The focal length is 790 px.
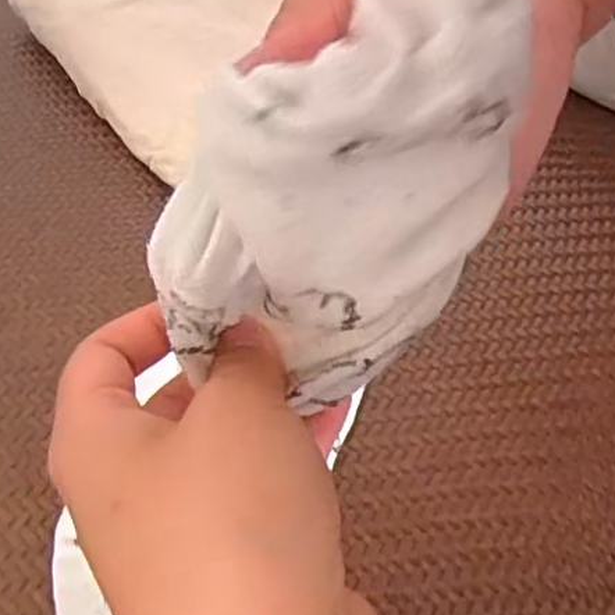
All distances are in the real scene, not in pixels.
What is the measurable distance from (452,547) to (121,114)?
0.27m

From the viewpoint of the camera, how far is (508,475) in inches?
12.16

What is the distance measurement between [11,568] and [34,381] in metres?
0.08

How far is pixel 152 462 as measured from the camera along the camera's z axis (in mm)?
162

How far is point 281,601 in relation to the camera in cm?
13.9

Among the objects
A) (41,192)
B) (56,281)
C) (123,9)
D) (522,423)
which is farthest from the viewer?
(123,9)

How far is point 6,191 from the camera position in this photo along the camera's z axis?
0.41 meters

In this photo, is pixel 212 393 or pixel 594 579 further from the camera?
pixel 594 579

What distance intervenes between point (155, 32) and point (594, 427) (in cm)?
31.2

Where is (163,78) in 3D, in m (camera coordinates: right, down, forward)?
(-0.081, -0.128, 0.431)

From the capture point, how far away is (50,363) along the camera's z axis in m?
0.33

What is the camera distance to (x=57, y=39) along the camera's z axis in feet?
1.48

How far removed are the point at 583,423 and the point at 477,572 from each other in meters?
0.08

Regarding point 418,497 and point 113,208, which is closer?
point 418,497

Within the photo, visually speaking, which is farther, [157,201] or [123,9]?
[123,9]

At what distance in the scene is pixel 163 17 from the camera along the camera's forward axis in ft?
1.50

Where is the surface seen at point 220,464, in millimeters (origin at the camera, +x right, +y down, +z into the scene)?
(-17, 30, 155)

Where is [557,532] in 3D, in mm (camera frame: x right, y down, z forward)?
(86, 77, 294)

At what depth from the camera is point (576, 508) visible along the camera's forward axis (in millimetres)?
301

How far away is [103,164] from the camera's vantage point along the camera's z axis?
42.3 centimetres

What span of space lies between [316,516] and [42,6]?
1.348 ft

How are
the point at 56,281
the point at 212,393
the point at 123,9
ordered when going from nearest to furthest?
the point at 212,393, the point at 56,281, the point at 123,9

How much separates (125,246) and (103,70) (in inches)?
4.63
